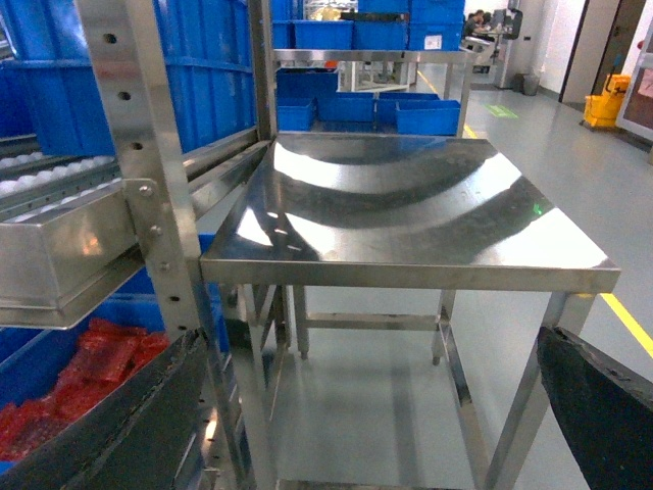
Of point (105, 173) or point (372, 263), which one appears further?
point (105, 173)

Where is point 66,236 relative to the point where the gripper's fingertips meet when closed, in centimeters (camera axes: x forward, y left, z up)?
(25.9, 24.4, 3.8)

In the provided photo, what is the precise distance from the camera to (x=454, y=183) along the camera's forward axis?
2.579ft

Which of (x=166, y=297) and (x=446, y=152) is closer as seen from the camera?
(x=166, y=297)

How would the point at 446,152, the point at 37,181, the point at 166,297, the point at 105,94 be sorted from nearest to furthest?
the point at 105,94, the point at 166,297, the point at 37,181, the point at 446,152

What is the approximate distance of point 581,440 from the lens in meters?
0.09

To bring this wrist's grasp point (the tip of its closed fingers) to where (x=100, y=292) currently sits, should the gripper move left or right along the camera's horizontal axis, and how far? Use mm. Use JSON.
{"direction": "left", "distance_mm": 246}

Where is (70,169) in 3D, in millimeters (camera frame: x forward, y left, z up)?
(694, 445, 141)

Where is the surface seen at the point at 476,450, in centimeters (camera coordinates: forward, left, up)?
(95.6, -33.6, -46.3)

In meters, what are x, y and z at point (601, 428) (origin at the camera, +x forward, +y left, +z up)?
(0.080, -0.053, -0.034)

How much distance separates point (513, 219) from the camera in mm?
639

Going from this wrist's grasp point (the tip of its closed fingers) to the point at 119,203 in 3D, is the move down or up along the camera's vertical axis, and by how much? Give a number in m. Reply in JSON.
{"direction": "up", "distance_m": 0.076}

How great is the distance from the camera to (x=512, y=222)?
24.87 inches

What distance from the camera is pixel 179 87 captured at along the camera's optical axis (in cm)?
74.3

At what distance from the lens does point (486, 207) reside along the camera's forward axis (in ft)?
2.23

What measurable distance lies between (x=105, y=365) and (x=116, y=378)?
4.9 centimetres

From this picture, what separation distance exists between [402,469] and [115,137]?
1068 millimetres

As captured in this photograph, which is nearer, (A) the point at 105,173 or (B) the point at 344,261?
(B) the point at 344,261

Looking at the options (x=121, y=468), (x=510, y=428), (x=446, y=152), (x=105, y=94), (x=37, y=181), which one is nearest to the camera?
(x=121, y=468)

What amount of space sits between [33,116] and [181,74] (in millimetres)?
319

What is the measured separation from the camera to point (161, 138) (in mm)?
429

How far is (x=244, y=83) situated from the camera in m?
1.04

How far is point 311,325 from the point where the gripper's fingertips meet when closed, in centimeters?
128.4

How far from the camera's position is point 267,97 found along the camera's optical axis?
39.72 inches

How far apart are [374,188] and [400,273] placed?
0.901 ft

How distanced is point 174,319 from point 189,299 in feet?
0.13

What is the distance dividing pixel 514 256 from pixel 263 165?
0.54m
